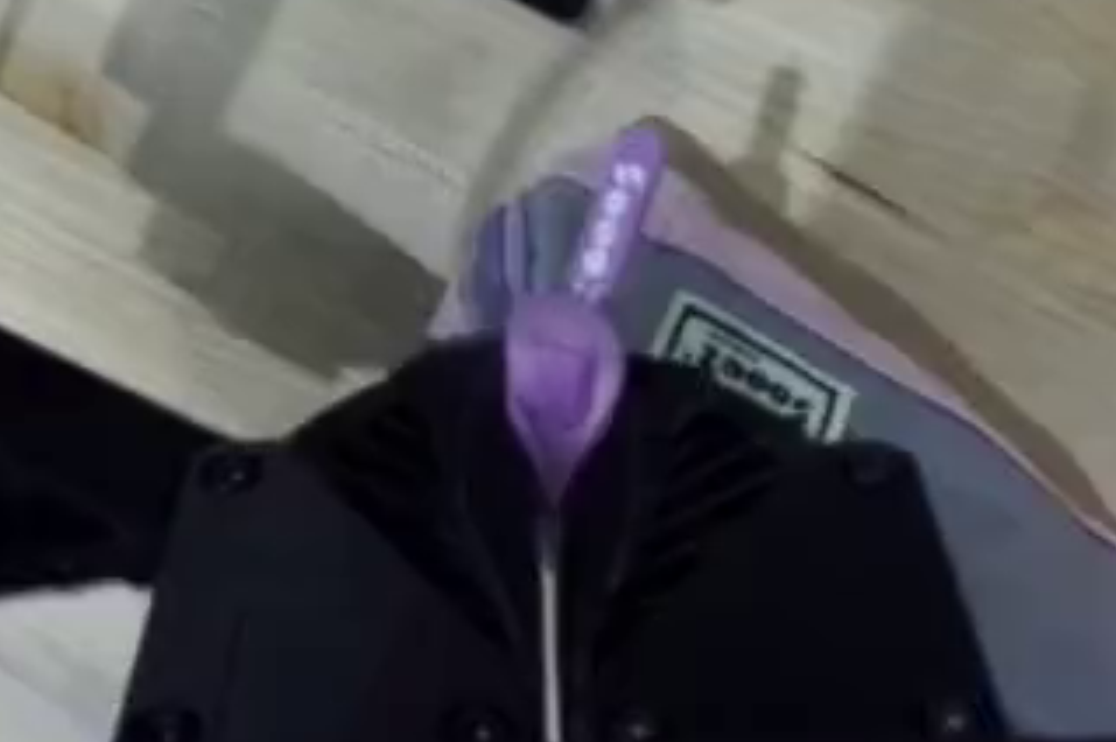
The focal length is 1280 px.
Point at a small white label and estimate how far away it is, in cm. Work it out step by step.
Pixel: (711, 337)
Edges: (663, 318), (849, 416)
Size in pixels = √((849 - 663)² + (416 - 318)²) = 210 px
True size ≈ 3.8 cm
Distance = focal length × true size / size in pixels = 1280 × 3.8 / 210 = 23.2 cm
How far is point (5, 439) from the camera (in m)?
0.20
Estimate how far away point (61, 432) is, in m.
0.20
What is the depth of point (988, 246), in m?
0.30
